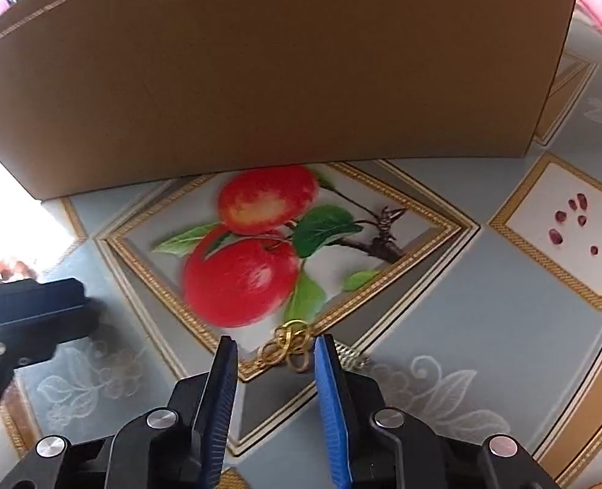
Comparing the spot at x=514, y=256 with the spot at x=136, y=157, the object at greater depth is the spot at x=136, y=157.
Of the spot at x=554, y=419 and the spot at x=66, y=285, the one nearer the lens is the spot at x=554, y=419.
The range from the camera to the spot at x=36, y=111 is 0.14 m.
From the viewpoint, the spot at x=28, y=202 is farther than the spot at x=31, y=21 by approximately 0.11 m.
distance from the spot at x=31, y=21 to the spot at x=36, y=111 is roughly 0.05 m
